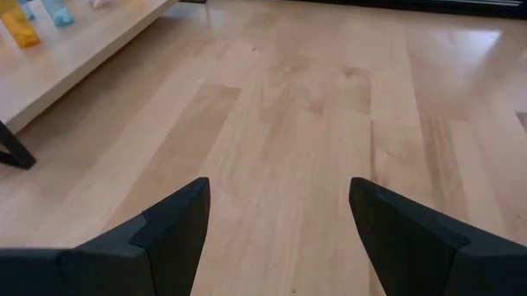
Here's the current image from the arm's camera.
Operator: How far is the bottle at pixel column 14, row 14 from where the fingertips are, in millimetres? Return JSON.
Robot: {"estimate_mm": 347}
